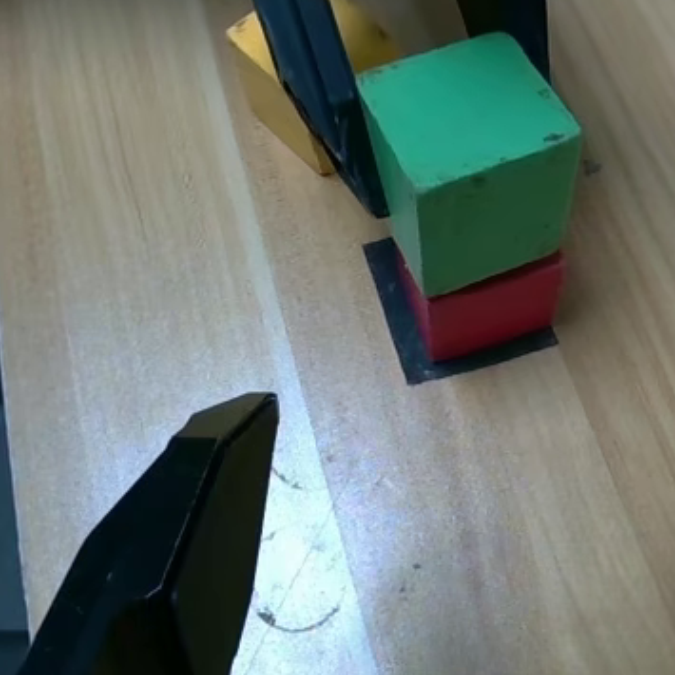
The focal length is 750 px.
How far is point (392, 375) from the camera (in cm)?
24.0
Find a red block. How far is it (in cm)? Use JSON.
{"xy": [485, 303], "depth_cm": 21.5}
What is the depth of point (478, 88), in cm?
18.0
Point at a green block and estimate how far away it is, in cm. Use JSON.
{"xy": [466, 132], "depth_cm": 17.3}
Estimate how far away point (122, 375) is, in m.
0.244
